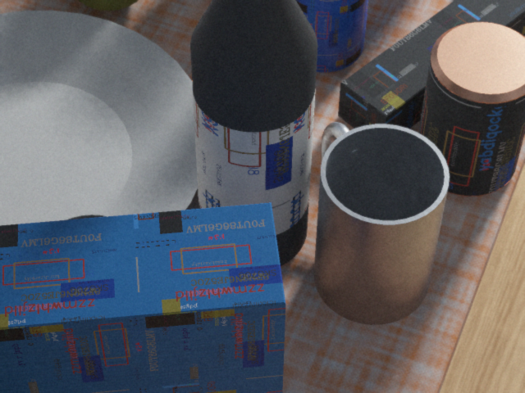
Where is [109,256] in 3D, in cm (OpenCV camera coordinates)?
(-7.6, 3.0, 65.0)

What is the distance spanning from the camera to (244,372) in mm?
683

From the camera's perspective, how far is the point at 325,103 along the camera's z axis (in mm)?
1004

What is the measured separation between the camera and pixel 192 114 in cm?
96.8

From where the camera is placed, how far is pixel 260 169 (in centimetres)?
82.0

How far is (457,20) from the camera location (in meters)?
1.005

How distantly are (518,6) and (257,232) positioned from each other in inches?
17.30

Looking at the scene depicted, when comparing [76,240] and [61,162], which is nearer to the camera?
[76,240]

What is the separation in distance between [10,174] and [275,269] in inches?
14.41

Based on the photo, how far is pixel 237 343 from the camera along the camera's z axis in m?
0.659

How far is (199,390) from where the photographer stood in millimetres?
693

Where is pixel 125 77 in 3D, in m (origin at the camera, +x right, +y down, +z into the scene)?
(-0.104, -0.091, 1.003)

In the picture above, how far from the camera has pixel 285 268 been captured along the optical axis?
2.992 feet

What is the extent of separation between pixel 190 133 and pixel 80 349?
337 millimetres

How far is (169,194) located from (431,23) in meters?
0.246

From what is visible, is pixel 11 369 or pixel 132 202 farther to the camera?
pixel 132 202

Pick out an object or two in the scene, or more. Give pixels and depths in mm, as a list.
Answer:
- mug (374, 251): 817 mm

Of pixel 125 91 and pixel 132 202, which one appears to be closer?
pixel 132 202
